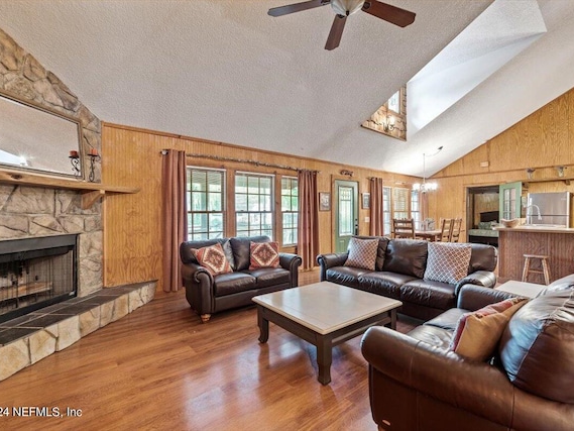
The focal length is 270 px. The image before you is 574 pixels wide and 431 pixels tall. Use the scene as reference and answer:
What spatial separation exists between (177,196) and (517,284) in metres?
4.48

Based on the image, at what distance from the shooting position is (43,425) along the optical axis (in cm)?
170

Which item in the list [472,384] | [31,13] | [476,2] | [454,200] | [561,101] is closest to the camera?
[472,384]

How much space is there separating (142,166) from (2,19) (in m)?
1.92

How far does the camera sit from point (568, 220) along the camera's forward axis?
6083 mm

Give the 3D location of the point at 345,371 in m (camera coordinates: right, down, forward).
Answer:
(0.47, 1.26, 2.18)

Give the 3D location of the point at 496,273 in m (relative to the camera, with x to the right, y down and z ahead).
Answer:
(4.07, 1.11, 5.15)

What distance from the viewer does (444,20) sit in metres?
3.37

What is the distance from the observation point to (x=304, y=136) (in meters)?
5.16

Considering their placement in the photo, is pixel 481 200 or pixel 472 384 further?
pixel 481 200

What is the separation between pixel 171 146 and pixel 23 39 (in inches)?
73.5

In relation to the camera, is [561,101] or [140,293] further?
[561,101]

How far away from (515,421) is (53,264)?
4.24 meters

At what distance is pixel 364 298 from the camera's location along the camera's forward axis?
263 centimetres

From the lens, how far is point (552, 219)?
20.6 feet

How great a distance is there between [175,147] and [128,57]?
144cm

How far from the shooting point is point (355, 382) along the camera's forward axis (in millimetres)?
2048

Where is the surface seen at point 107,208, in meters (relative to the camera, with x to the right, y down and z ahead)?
(-2.49, -0.10, 3.85)

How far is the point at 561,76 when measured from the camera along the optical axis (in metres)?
5.67

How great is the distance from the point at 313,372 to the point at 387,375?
93 cm

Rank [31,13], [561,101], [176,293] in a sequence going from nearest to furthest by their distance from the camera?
1. [31,13]
2. [176,293]
3. [561,101]

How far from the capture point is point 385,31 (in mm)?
3400

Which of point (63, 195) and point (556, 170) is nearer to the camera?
point (63, 195)
